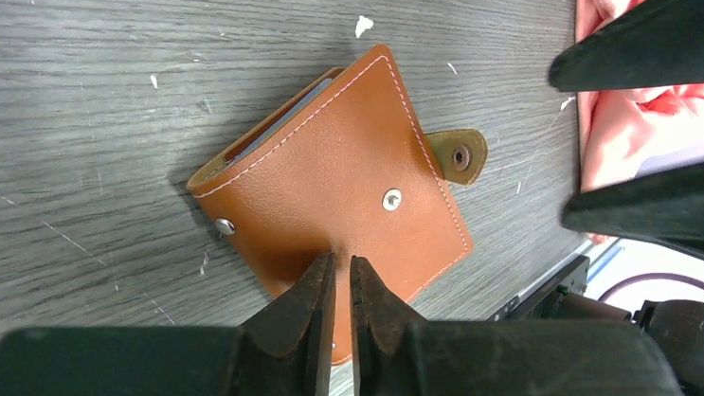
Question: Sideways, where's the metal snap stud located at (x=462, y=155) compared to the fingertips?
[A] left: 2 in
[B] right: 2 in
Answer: [B]

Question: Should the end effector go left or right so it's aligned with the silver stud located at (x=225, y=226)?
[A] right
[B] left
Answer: [B]

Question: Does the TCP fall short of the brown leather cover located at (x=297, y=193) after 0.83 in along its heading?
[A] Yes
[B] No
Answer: [B]

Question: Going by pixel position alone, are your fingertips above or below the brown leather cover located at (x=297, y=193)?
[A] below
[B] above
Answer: [A]

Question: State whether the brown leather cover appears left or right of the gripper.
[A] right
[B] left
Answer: [B]

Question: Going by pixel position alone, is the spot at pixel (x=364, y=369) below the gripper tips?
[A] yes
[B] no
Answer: [A]

